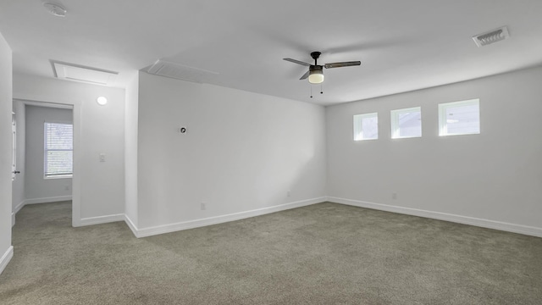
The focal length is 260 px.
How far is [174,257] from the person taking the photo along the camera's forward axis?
302 centimetres

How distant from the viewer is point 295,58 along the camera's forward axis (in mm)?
3395

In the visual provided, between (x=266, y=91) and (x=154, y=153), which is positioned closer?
(x=154, y=153)

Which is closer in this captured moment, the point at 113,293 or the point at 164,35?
the point at 113,293

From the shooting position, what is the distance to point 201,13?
7.67ft

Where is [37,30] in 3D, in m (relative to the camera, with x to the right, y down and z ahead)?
(-2.37, -1.23, 2.61)

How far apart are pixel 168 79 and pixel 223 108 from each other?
1.06m

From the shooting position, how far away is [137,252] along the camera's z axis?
3.20 meters

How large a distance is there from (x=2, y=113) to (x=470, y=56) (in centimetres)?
552

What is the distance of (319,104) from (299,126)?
906mm

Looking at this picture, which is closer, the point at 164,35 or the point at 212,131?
the point at 164,35

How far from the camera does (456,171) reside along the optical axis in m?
4.60

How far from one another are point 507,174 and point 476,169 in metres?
0.40

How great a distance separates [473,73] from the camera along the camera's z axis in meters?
4.05

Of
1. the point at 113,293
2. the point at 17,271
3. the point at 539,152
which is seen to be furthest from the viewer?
the point at 539,152

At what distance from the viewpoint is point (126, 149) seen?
4.57 meters

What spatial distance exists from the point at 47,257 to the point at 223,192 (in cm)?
247

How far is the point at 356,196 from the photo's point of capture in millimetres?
6039

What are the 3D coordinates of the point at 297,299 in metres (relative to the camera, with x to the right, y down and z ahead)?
(0.22, 1.23, 2.16)

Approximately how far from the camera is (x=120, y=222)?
14.9ft

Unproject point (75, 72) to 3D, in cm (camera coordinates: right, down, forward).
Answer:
(-290, -119, 382)

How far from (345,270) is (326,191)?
4034 mm

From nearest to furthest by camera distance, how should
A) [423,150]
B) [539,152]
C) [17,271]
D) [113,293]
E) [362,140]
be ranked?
[113,293], [17,271], [539,152], [423,150], [362,140]
